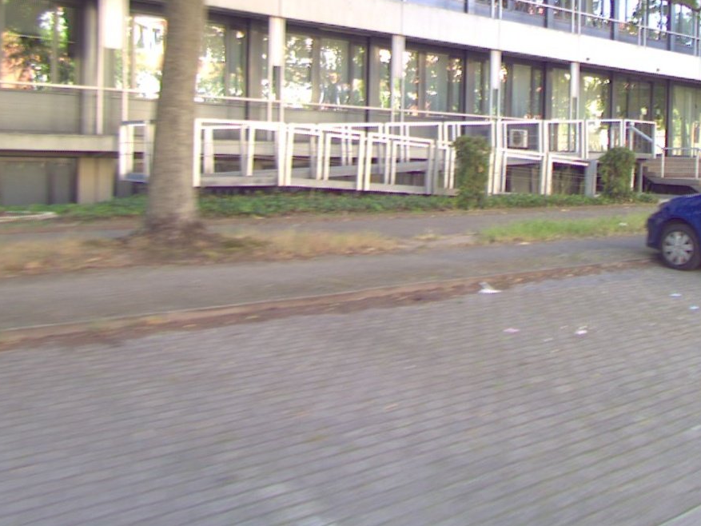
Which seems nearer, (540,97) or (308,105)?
(308,105)

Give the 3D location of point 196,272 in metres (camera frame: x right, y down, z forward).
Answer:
(-1.53, 0.08, 8.15)

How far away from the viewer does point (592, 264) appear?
9720 millimetres

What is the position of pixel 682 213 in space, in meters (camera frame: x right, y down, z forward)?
(4.33, -0.61, 10.04)

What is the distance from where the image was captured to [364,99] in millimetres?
21882

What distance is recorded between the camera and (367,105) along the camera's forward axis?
20.4m

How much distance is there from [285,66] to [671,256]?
500 inches

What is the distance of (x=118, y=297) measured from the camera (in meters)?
6.96

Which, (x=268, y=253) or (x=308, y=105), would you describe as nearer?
(x=268, y=253)

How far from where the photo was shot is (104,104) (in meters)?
17.7

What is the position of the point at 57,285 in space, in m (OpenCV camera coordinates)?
(-2.60, 0.18, 7.38)

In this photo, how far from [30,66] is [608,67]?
19.2 m

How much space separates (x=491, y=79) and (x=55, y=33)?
12060mm

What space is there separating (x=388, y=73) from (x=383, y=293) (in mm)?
15459

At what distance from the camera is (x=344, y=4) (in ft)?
64.2

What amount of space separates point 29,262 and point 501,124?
55.7 feet

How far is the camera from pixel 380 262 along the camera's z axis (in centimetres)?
931

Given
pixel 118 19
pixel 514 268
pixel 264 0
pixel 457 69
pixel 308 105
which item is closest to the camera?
pixel 514 268

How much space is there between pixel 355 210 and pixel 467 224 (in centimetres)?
236

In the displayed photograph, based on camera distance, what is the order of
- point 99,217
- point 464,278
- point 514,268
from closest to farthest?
point 464,278, point 514,268, point 99,217

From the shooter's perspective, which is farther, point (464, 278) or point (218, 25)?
point (218, 25)

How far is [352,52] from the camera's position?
844 inches

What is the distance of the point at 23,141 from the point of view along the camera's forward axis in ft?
51.6
